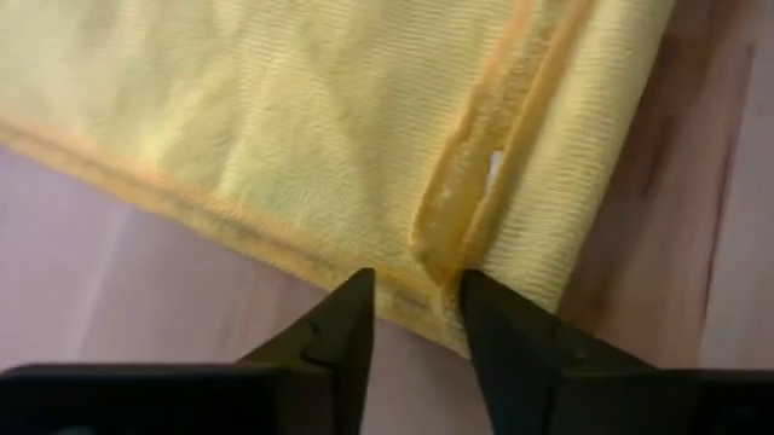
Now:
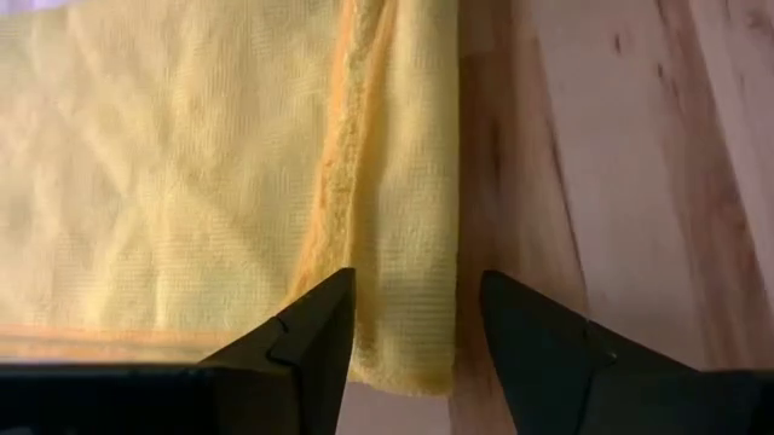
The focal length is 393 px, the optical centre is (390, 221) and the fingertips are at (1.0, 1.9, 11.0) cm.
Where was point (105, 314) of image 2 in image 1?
[165, 159]
